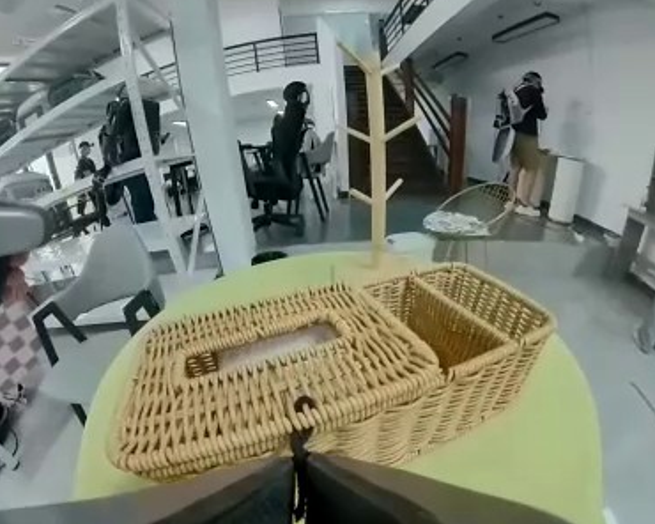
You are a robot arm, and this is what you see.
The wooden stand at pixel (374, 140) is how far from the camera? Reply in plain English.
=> Along the camera's viewing axis, the wooden stand at pixel (374, 140) is 0.39 m out.
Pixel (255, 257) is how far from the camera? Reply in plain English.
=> Along the camera's viewing axis, pixel (255, 257) is 1.89 m out.
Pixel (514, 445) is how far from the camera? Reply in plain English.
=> Along the camera's viewing axis, pixel (514, 445) is 0.19 m out.
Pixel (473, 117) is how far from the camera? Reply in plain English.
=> Along the camera's viewing axis, pixel (473, 117) is 4.45 m out.
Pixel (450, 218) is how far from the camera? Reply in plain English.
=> Along the camera's viewing axis, pixel (450, 218) is 1.72 m out.
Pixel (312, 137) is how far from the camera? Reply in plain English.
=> Along the camera's viewing axis, pixel (312, 137) is 2.39 m out.
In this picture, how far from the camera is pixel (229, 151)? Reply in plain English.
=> The distance between the lens and pixel (229, 151) is 1.59 m.
